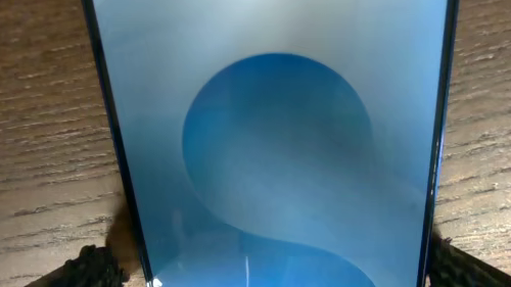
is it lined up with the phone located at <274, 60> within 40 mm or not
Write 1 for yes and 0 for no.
0
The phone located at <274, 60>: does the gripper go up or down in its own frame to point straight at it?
up
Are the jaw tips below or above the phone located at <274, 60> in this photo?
below
